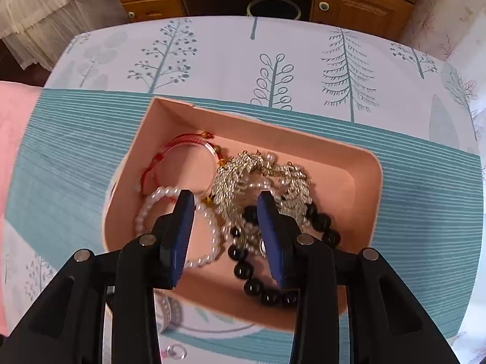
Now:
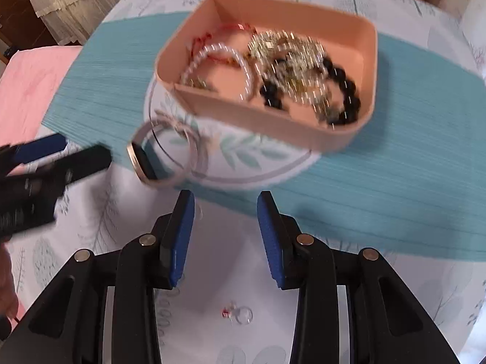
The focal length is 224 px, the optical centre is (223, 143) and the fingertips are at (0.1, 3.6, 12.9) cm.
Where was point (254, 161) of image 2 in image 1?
[228, 319]
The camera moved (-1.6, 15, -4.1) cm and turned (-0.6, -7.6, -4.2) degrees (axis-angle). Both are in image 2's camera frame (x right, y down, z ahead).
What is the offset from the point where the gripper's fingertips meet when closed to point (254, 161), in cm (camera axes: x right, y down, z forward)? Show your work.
Match in image 1: (228, 319)
Lens distortion: too large to triangulate
Depth ≈ 20.9 cm
Right of the camera = (x − centre x) × depth / focal length = (254 − 223) × 20.9 / 224 = 2.9 cm
Down from the camera = (y − centre y) × depth / focal length = (161 − 143) × 20.9 / 224 = 1.7 cm
From the fingertips = (right, down, depth) − fingertips = (2.9, 1.7, 20.9) − (0.1, 3.6, 12.9) = (2.8, -1.9, 8.0) cm
Between the fingers? no
